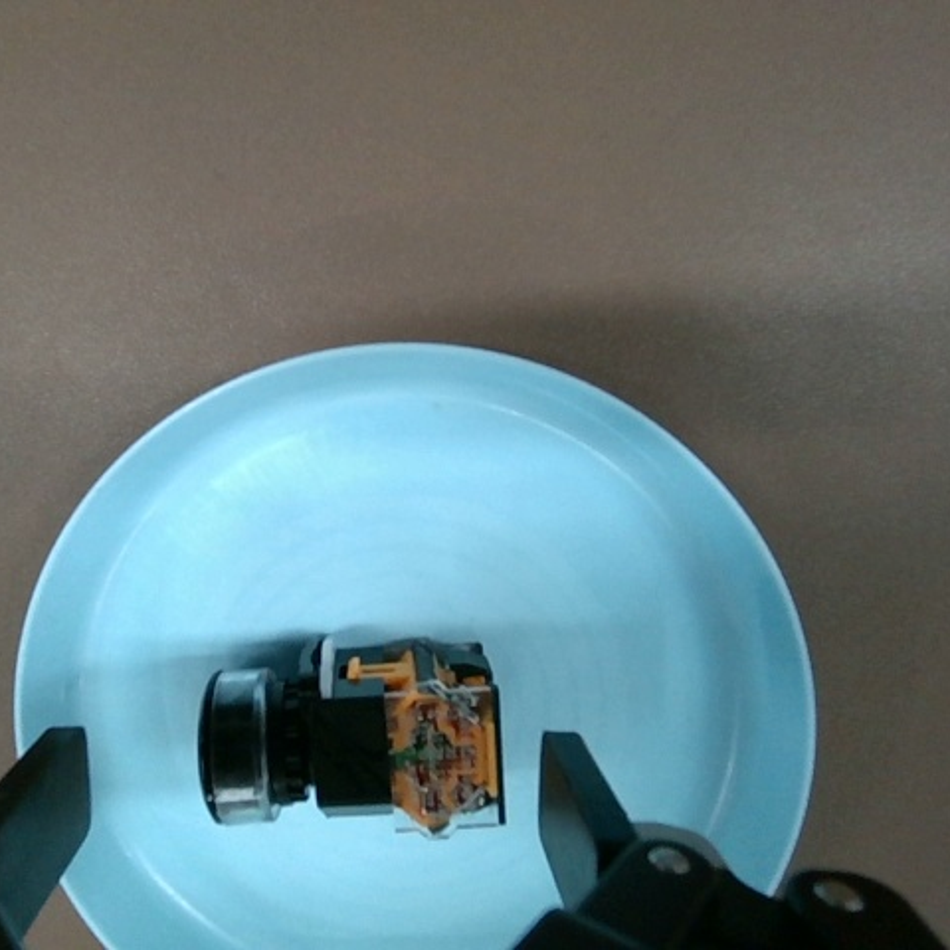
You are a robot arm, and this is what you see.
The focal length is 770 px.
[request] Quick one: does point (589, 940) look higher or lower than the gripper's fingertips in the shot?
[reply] lower
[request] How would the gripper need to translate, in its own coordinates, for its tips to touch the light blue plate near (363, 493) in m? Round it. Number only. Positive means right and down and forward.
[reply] [0.01, -0.06, 0.02]
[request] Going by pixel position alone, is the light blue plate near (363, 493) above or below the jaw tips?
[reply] above
